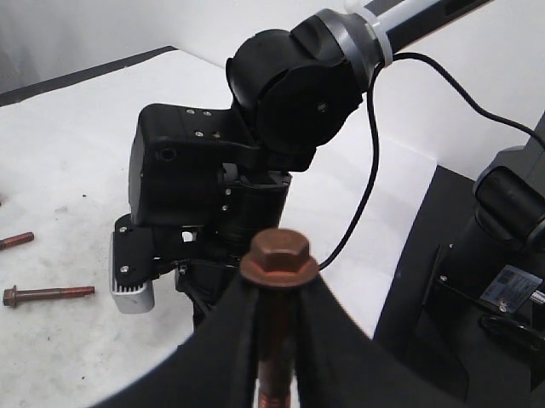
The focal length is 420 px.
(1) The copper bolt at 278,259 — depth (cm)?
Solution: Around 10.1 centimeters.
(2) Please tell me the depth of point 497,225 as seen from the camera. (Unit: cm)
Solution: 45.8 centimeters.
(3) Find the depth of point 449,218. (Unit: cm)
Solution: About 63.8 centimeters from the camera.
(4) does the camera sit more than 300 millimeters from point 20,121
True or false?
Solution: True.
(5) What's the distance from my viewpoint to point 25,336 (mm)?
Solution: About 359 millimeters from the camera.
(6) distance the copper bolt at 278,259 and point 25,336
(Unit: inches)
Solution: About 13.8 inches.
